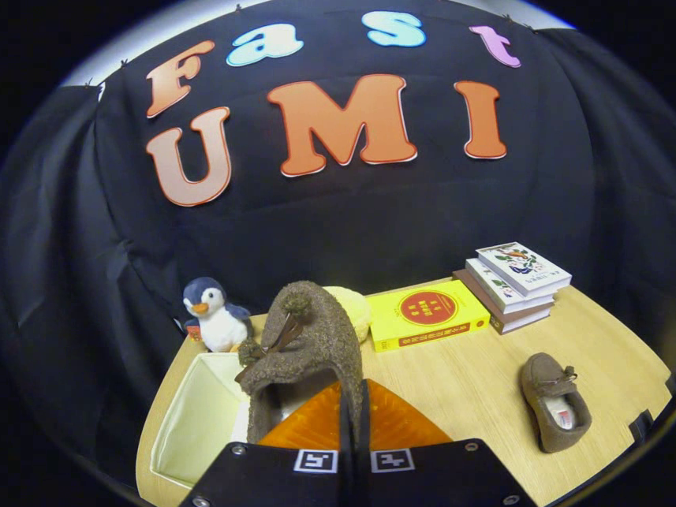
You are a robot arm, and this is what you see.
<question>i need the depth for the wooden table at (475,384)
I need it in cm.</question>
<answer>35 cm</answer>
<question>what's the gap in depth from the surface at (488,144) to the surface at (194,272)
I need it in cm.</question>
<answer>19 cm</answer>
<question>Less than 20 cm from the camera: is that where the surface at (494,354) is?</question>
<answer>No</answer>
<question>How far does the camera sit from the surface at (532,139), in cm?</question>
<answer>59 cm</answer>
<question>What's the z-distance of the surface at (302,195) from the camera, in cm?</question>
<answer>67 cm</answer>
